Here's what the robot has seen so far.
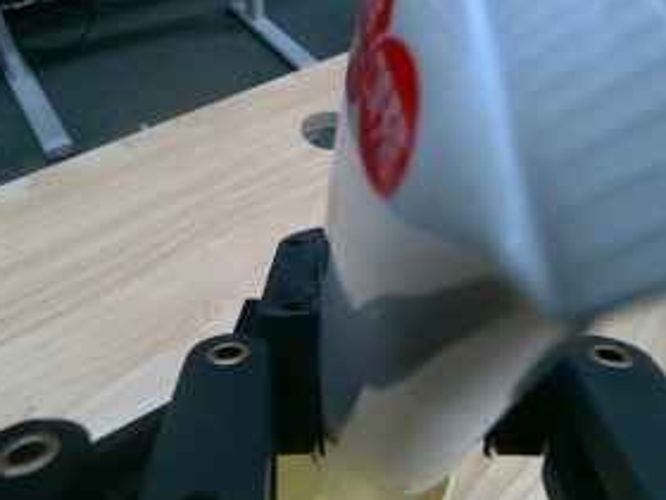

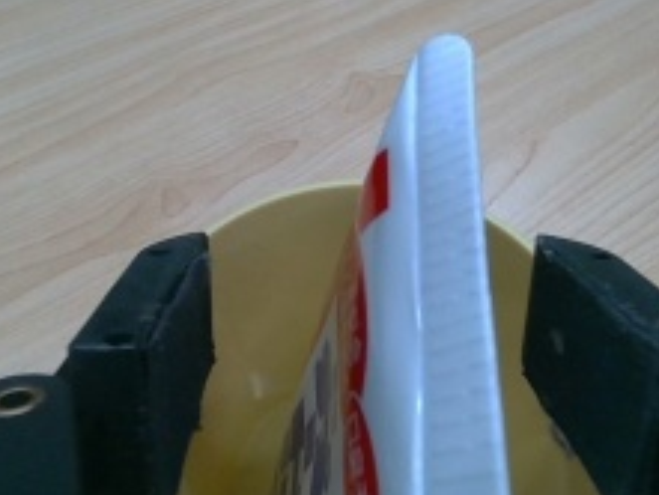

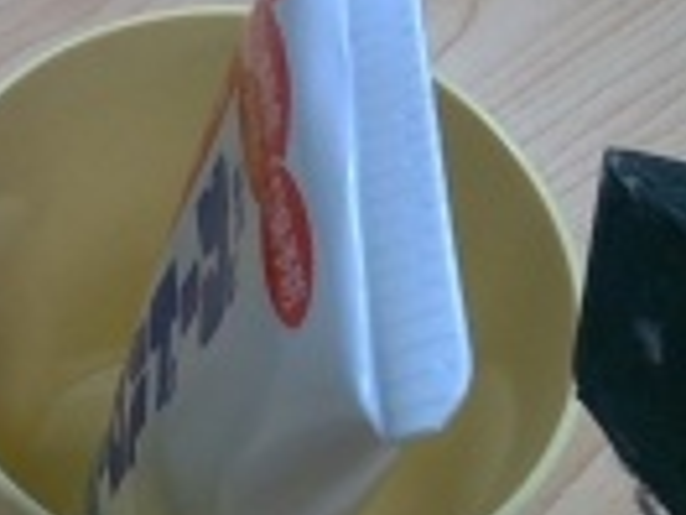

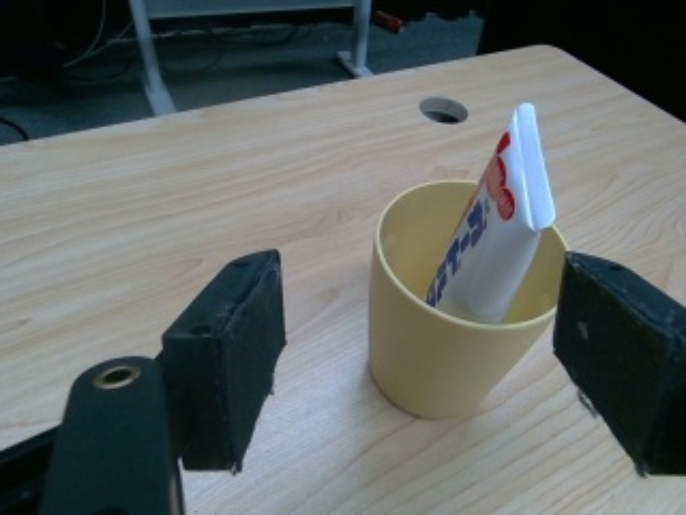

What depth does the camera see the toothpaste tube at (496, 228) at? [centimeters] 14.5
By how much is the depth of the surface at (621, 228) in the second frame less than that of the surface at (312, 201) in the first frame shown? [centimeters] 11.9
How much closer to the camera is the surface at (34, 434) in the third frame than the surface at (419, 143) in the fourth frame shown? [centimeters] 20.3
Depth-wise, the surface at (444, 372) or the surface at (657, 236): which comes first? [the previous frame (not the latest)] surface at (444, 372)
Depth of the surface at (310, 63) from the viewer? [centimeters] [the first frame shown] 151.8
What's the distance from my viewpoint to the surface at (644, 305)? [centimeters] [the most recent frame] 7.3
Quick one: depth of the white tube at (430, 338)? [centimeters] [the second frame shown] 5.0
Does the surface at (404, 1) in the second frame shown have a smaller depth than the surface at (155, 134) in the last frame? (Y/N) Y
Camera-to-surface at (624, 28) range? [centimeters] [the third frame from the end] 33.1
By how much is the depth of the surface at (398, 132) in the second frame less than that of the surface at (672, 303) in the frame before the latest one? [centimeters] 4.0
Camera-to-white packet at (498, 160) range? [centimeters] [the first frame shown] 4.9
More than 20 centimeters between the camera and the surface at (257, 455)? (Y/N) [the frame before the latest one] N
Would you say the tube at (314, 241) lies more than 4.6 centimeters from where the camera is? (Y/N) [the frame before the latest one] Y
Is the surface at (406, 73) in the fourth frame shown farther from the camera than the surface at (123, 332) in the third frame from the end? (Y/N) Y
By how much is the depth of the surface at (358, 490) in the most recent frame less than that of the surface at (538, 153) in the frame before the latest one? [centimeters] 7.7
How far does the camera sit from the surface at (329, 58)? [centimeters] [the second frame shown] 30.5
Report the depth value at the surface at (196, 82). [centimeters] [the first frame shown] 144.4
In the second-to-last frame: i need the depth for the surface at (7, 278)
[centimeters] 17.8
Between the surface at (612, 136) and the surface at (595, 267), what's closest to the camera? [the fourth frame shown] surface at (595, 267)
